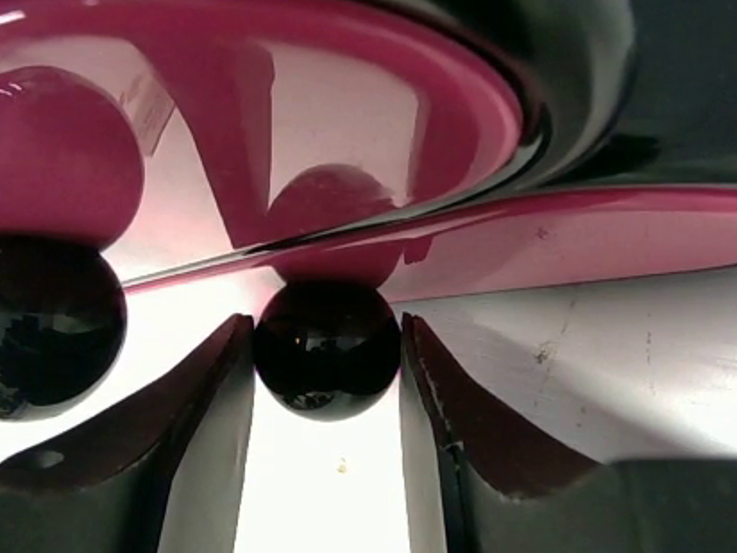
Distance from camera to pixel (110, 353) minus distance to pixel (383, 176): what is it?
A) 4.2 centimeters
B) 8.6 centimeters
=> A) 4.2 centimeters
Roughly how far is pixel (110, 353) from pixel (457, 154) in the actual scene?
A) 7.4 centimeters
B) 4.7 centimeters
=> A) 7.4 centimeters
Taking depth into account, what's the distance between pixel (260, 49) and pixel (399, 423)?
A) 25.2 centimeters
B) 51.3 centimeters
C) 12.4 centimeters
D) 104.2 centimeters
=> C) 12.4 centimeters
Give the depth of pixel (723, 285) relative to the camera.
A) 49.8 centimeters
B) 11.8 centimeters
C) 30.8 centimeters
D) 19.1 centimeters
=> B) 11.8 centimeters
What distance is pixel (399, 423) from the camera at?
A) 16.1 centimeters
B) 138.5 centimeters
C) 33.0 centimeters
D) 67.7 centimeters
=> A) 16.1 centimeters
